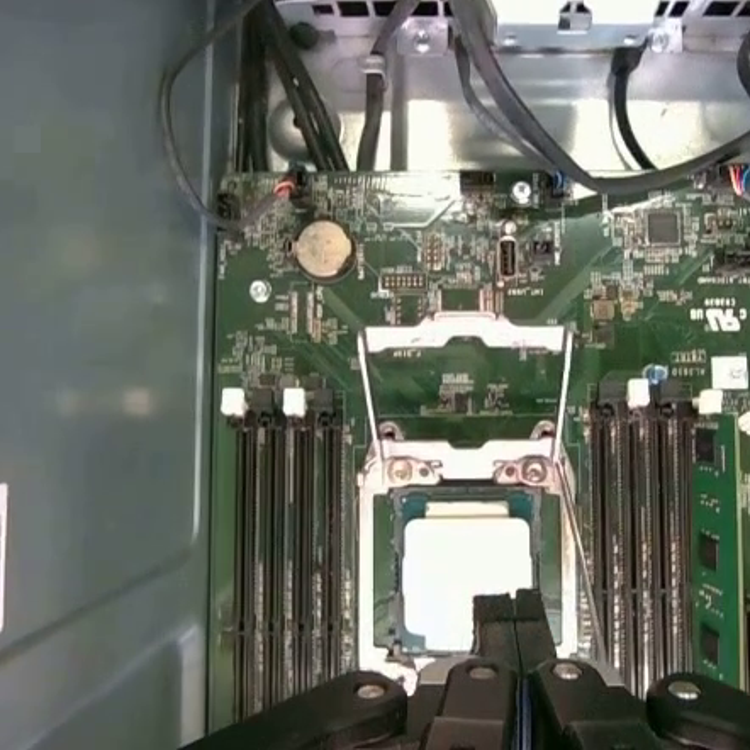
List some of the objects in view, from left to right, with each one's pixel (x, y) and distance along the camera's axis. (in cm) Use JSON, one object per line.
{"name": "black cable", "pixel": [251, 148], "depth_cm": 26.0}
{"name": "black cable", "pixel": [270, 202], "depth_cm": 22.7}
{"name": "black cable", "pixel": [311, 114], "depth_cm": 25.8}
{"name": "black cable", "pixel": [625, 61], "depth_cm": 25.6}
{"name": "green RAM module", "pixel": [720, 649], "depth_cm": 21.2}

